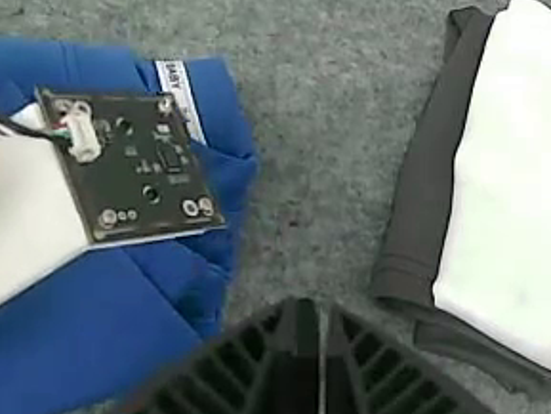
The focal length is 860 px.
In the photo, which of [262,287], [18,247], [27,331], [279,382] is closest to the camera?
[279,382]

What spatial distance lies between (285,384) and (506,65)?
0.29 meters

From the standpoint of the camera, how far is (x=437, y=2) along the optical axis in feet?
1.42

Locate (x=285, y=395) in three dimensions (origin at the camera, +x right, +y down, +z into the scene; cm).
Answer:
(0.1, 2.7, 12.3)

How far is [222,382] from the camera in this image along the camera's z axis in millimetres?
115

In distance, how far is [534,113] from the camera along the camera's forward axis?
37.8 cm

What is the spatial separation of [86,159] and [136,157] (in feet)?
0.04

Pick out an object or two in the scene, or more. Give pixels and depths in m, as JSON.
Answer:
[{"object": "folded dark grey shirt", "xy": [416, 205], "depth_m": 0.362}, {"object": "blue shirt", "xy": [113, 319], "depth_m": 0.297}]

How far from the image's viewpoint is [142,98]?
0.22 metres

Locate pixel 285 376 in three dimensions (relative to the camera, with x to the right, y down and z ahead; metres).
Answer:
(0.001, 0.024, 0.122)

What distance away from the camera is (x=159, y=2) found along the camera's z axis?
387 millimetres

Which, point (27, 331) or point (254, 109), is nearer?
point (27, 331)

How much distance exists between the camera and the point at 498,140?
370 mm

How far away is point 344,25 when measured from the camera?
411 millimetres

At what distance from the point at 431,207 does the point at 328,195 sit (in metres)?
0.05

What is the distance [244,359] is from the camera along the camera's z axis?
12.0cm

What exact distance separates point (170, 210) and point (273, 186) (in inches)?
6.50

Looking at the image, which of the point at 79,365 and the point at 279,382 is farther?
the point at 79,365
